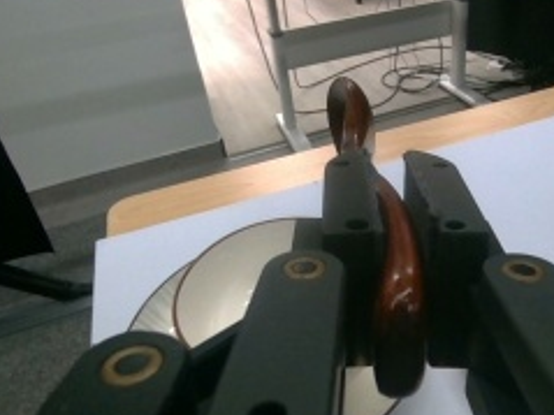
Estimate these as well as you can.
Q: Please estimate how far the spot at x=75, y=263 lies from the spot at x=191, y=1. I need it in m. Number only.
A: 3.28
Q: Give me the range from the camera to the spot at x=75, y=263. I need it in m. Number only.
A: 1.55
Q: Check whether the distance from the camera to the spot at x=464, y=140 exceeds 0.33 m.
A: yes
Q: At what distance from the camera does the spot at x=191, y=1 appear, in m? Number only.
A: 4.26
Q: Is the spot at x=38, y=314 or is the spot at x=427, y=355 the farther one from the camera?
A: spot at x=38, y=314
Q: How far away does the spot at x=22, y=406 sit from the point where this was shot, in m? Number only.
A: 1.19
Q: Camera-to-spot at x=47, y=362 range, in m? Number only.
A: 1.28
